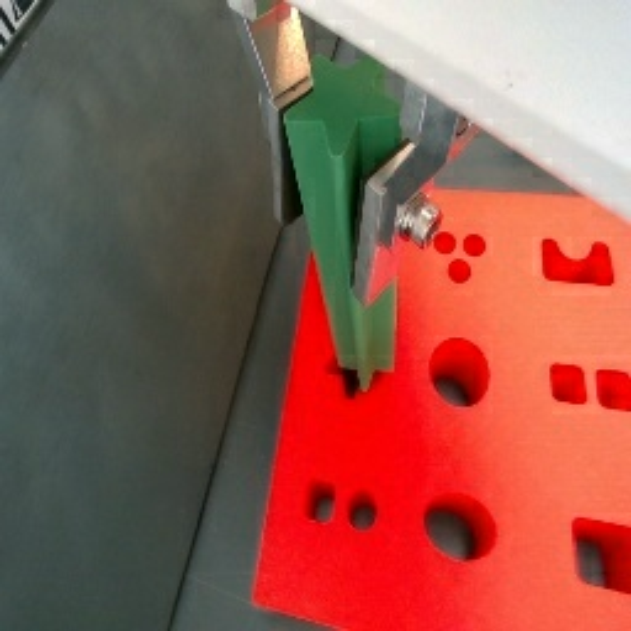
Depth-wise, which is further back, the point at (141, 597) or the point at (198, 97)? point at (198, 97)
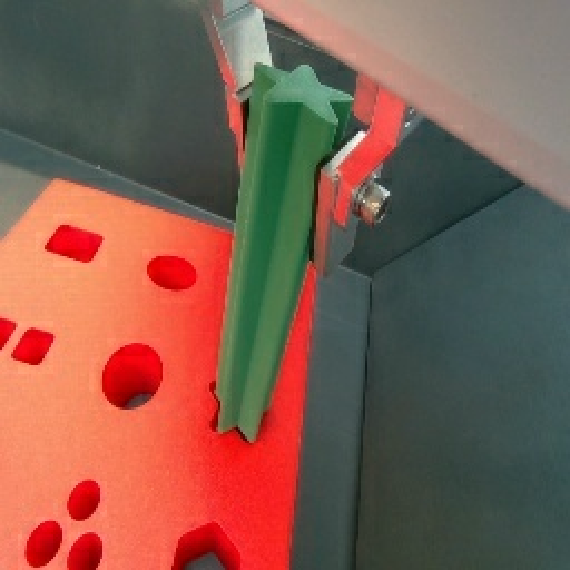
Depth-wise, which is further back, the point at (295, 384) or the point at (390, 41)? point at (295, 384)
